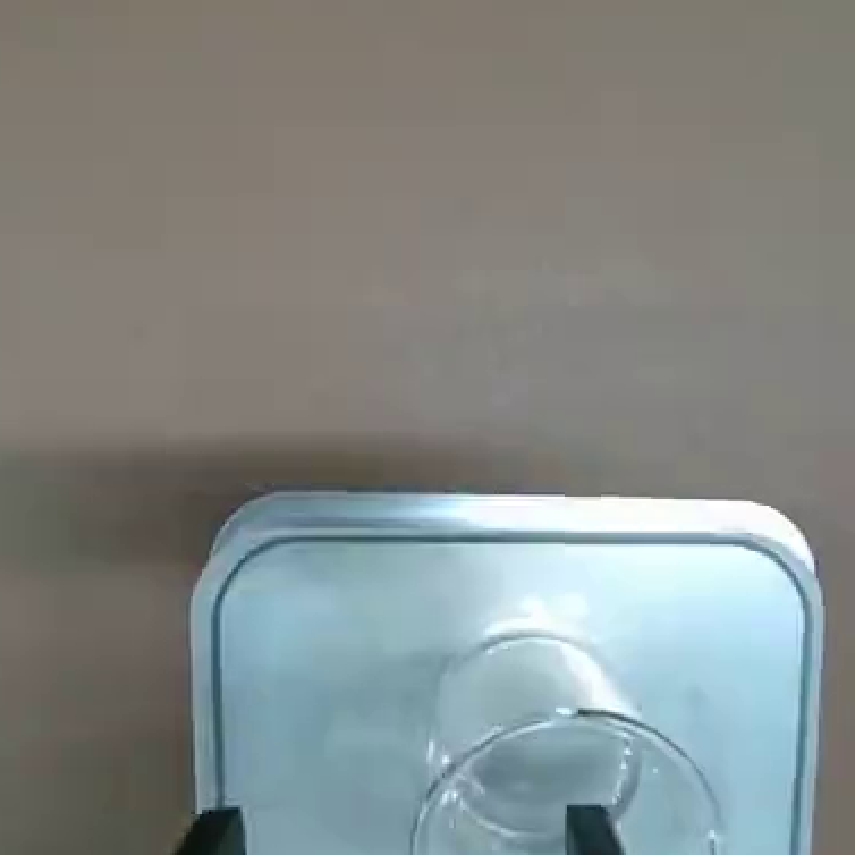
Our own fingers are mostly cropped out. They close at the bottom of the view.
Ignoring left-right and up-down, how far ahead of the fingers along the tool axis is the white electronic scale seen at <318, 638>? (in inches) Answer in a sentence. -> To be level with the white electronic scale seen at <318, 638>, the gripper must still advance 1.8 in.
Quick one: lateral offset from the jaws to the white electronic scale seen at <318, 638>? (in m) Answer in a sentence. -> The lateral move that lines the hand up with the white electronic scale seen at <318, 638> is 0.023 m to the left.
